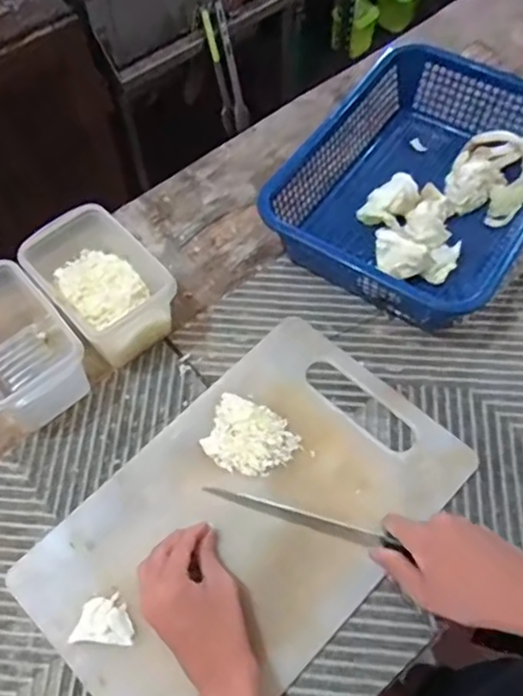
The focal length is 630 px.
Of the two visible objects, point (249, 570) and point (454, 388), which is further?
point (454, 388)

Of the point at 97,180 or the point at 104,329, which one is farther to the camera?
the point at 97,180

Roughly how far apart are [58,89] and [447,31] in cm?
73.2

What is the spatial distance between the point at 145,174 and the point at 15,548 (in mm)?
1233

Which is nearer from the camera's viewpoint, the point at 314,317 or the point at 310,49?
the point at 314,317

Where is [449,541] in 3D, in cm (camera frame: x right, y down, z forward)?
(15.0, 15.5, 50.5)

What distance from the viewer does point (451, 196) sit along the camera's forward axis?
0.74 meters

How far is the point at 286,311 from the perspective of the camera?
70.8 cm

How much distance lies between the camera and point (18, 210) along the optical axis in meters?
1.31

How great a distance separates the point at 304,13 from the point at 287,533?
135.9 cm

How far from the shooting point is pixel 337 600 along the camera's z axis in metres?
0.55

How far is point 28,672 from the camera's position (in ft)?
1.74

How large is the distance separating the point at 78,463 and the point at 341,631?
297mm

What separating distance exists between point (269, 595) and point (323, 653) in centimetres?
6.6

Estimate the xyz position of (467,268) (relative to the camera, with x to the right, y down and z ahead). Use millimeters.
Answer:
(227, -87, 715)

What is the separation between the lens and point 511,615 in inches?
18.25

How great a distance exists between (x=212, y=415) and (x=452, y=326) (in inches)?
10.85

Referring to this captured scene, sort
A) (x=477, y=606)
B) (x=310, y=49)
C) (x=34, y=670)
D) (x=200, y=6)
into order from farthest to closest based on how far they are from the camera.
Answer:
(x=310, y=49) > (x=200, y=6) > (x=34, y=670) > (x=477, y=606)

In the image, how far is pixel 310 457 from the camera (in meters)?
0.62

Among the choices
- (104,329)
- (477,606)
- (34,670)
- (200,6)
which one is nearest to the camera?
(477,606)

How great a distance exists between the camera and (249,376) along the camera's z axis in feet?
2.15

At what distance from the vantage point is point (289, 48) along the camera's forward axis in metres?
1.62

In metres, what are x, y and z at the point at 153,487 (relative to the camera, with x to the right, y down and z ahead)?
(-0.105, 0.136, 0.604)
